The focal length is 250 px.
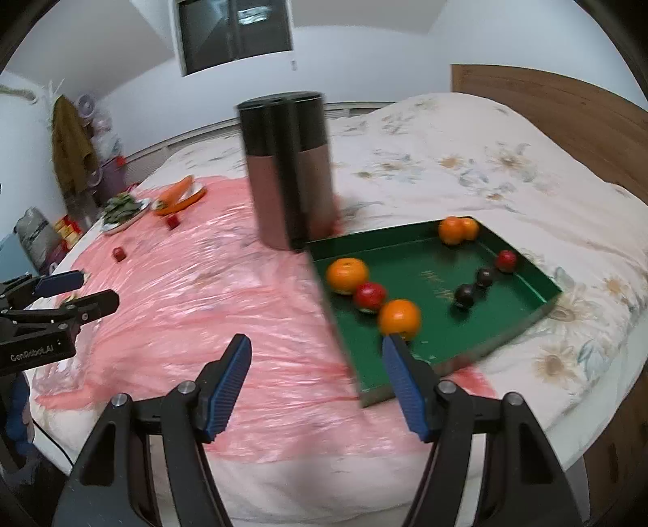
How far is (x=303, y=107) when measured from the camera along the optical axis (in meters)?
0.261

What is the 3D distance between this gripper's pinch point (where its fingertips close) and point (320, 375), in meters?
0.093

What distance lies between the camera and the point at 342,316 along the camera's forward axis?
0.267 meters

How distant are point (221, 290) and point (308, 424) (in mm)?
210

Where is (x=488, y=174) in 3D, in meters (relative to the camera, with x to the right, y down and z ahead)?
(0.460, -0.262, 0.517)

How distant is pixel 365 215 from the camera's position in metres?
0.434

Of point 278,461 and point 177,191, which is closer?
point 278,461

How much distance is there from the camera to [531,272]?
0.258m

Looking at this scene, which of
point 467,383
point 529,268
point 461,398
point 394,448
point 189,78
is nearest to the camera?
point 461,398

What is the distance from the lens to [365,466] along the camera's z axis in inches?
5.44

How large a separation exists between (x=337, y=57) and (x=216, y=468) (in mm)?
2266

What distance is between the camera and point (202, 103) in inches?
61.53

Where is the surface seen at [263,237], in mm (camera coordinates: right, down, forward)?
(-90, -58, 411)

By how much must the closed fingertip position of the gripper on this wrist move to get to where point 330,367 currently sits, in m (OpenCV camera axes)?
(0.011, 0.048, 0.082)

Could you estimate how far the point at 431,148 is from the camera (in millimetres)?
661

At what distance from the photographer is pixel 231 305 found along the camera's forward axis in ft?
0.948

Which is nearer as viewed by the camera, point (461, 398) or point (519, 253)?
point (461, 398)

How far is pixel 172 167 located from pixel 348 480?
1.275 metres

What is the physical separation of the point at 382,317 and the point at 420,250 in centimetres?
17.5

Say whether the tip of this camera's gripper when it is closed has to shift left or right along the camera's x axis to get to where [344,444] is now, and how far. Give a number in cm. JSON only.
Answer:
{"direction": "right", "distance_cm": 2.0}

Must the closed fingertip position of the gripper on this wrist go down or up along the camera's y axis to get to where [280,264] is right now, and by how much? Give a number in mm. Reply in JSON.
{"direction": "up", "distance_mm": 48}

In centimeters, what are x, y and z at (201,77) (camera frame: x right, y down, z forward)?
(-93.5, -158.8, 140.3)

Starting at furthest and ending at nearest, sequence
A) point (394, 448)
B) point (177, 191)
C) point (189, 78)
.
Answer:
point (189, 78), point (177, 191), point (394, 448)

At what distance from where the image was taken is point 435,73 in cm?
145.5

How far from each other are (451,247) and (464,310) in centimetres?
13.6

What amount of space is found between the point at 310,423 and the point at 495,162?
75.9 centimetres

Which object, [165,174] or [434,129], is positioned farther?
[165,174]
